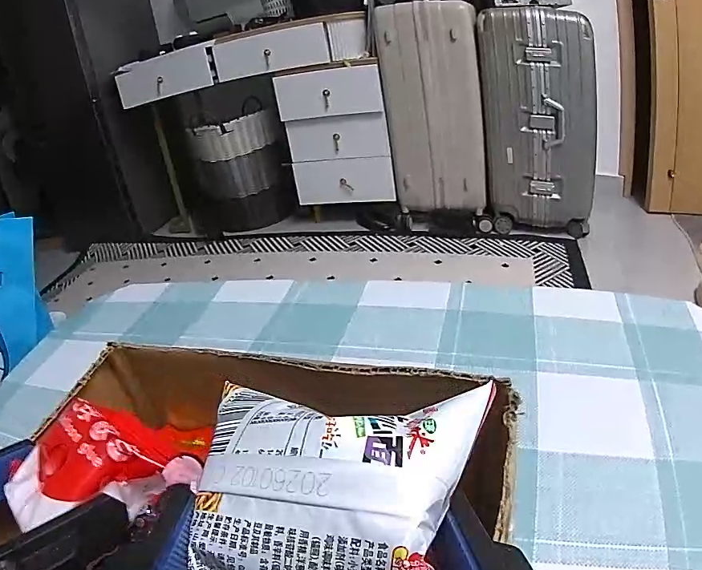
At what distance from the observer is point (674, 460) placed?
258mm

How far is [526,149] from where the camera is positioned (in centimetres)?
164.9

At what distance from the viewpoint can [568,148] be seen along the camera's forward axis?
5.291ft

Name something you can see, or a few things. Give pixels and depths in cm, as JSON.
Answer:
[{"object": "noodle packet", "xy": [335, 531], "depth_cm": 9.7}]

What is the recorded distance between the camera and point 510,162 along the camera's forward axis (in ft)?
5.557

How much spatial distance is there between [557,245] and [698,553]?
1624mm

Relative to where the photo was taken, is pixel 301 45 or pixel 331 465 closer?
pixel 331 465

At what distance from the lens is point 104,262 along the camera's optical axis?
2.079 m

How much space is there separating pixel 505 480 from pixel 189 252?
2.006m

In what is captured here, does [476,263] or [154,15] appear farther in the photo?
[154,15]

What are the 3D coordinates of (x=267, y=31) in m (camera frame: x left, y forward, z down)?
(0.284, 1.641, -0.954)

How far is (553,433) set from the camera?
0.296 meters

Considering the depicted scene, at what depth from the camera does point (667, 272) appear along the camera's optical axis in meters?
1.524

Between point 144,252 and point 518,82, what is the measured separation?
5.507 feet

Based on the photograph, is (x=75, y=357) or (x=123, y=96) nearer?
(x=75, y=357)

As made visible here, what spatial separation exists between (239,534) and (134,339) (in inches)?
18.35

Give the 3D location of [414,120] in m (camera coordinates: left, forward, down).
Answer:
(-0.230, 1.706, -0.598)

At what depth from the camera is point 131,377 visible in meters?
0.248
